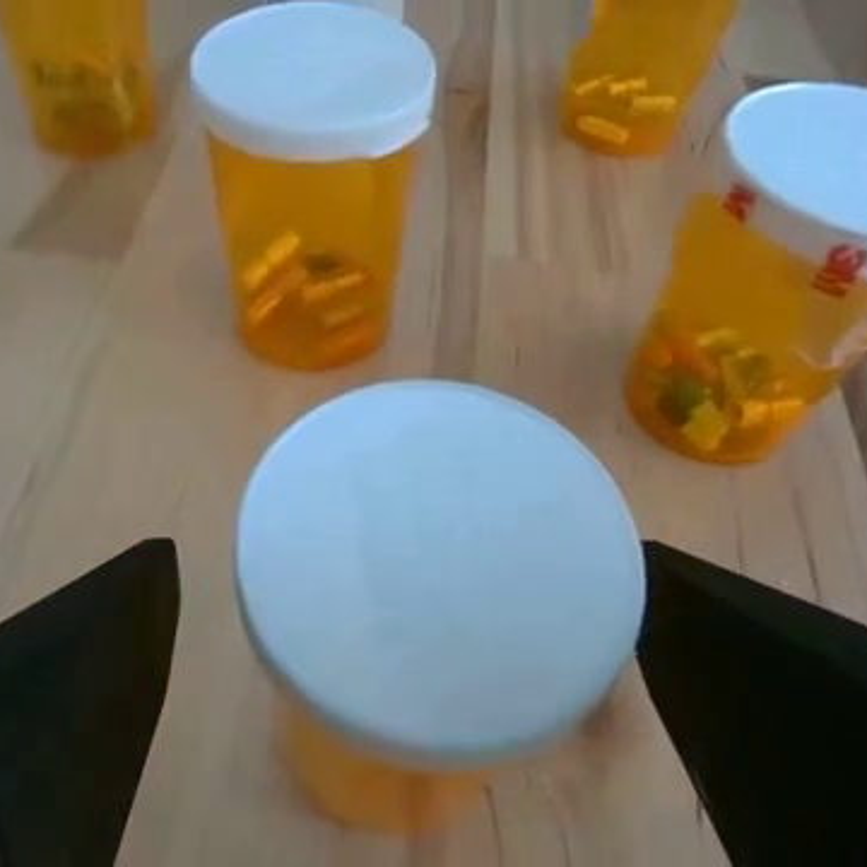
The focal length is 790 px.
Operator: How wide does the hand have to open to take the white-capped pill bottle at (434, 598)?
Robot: About 1.7 in across.
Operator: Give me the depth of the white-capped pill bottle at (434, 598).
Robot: I'd estimate 3.2 in.
